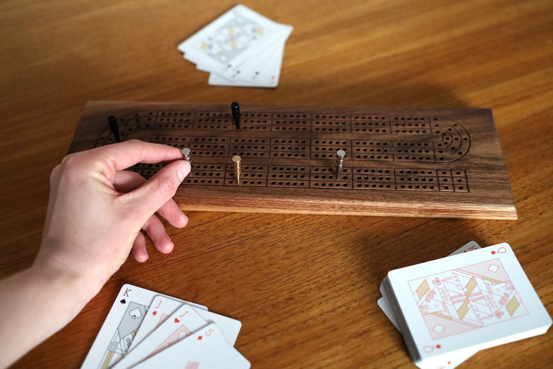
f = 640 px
Along the viewing direction, how far away is the white card at (393, 320)?
A) 20.2 cm
B) 43.4 cm
C) 4.4 cm
D) 9.4 cm
B) 43.4 cm
what is distance between the white card at (393, 320) and pixel (230, 51)
A) 65.6 cm
B) 31.7 cm
B) 31.7 cm
For the log: distance between the walnut cribbage board at (309, 151) and pixel (363, 3)?
A) 38.9 cm
B) 24.8 cm
C) 60.9 cm
D) 15.9 cm
B) 24.8 cm
Is pixel (551, 9) or is pixel (359, 221) the farther one from the camera?
A) pixel (359, 221)
B) pixel (551, 9)
B) pixel (551, 9)
In this picture, how far from the camera is pixel (230, 51)?
A) 62.7 cm
B) 134.5 cm
C) 29.2 cm
A) 62.7 cm
Along the viewing direction, how far away is the walnut cribbage board?
A) 50.5 cm
B) 107.1 cm
A) 50.5 cm
Camera-to-pixel (363, 3) range?
A) 37.6 cm
B) 67.9 cm
B) 67.9 cm
